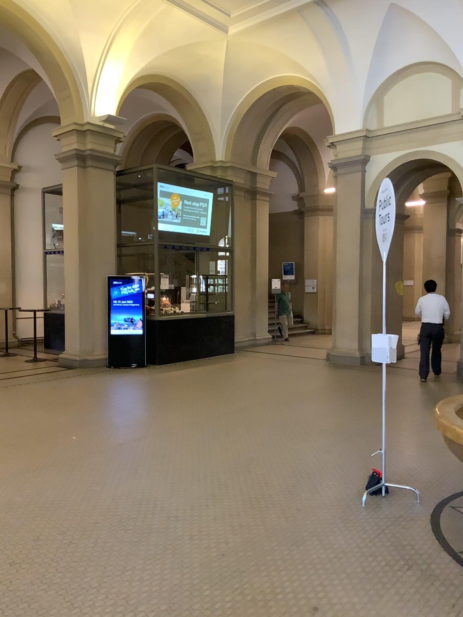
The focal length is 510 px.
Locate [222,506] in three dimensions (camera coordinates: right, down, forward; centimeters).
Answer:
(-6, 150, 376)

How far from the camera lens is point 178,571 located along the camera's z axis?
9.63 feet

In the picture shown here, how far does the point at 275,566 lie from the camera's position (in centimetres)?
298

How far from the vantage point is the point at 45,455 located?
15.6ft

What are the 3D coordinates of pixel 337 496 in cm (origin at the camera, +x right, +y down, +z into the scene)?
(82, 149, 391)

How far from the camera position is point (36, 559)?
9.98 feet

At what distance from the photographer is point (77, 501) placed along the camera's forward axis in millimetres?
3828

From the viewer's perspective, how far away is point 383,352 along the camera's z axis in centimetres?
392

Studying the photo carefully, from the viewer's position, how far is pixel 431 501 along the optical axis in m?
3.86

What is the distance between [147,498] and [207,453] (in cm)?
109

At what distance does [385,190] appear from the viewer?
3975 millimetres

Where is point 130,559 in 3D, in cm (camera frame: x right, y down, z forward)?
(-60, 154, 306)

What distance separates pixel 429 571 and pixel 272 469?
1.71 metres

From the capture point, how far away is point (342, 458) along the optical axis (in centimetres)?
472

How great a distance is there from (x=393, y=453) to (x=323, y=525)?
5.62 ft
